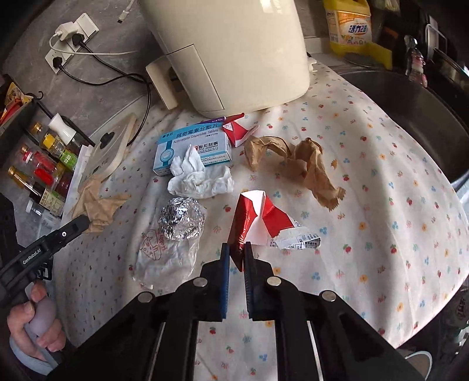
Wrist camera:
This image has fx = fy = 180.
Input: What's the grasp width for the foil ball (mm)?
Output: Something like 45 mm.
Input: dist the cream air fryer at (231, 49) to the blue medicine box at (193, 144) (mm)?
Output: It comes to 132 mm.
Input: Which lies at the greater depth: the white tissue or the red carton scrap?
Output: The red carton scrap, it's more distant.
